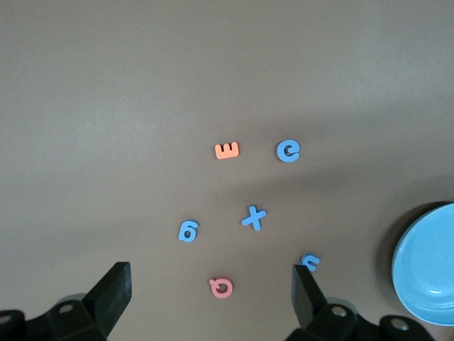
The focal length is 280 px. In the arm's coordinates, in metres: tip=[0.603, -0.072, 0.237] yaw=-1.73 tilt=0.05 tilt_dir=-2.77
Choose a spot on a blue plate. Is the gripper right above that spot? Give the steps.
Blue plate: at (423, 261)
Where the gripper would land: (218, 194)
Gap right in the picture ≈ 0.317 m
Gap up in the picture ≈ -0.115 m
Picture right, in the arm's axes = (cos(yaw), sin(yaw)) = (cos(-1.73), sin(-1.73)) = (-0.159, -0.987)
Picture up, in the arm's axes = (-sin(yaw), cos(yaw)) = (0.987, -0.159)
Move = gap right × picture right + gap up × picture up = 0.317 × (-0.159, -0.987) + (-0.115) × (0.987, -0.159) = (-0.164, -0.295) m
Target = tip + move = (0.603, -0.072) + (-0.164, -0.295) = (0.439, -0.367) m
Length of the move = √((-0.164)² + (-0.295)²) = 0.338 m
Lined up (within 0.02 m)? 0.338 ≥ 0.02, so no
